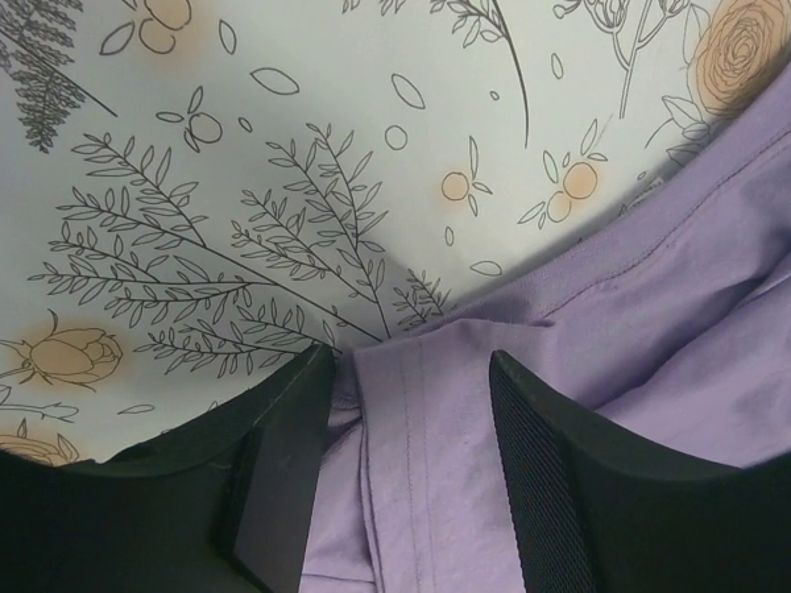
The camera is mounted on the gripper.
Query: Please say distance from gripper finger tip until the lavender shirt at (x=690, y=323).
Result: 11.7 cm
